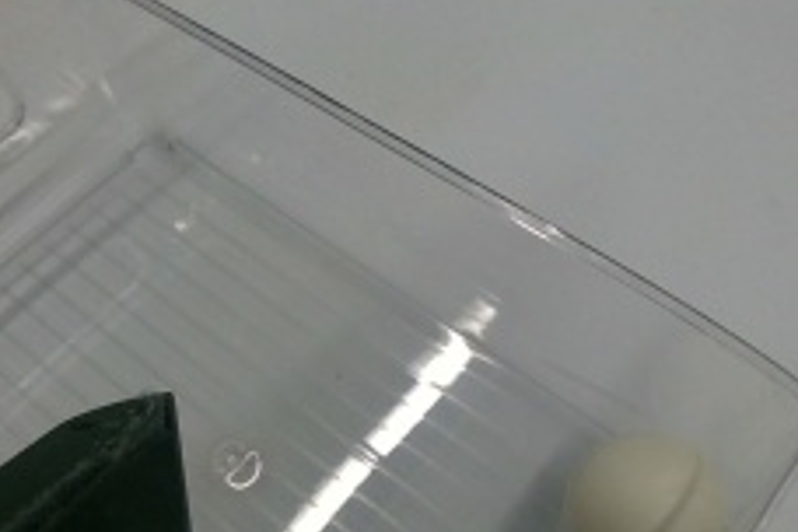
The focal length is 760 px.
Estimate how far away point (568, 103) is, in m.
0.300
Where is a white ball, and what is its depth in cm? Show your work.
Pixel: (645, 502)
Edge pixels: (565, 509), (722, 509)
Span in pixels = 722 - 565 = 157 px
True span ≈ 3.8 cm
Depth = focal length · true span / span in pixels = 760 · 3.8 / 157 = 18.4 cm
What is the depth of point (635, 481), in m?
0.184
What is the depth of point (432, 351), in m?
0.253
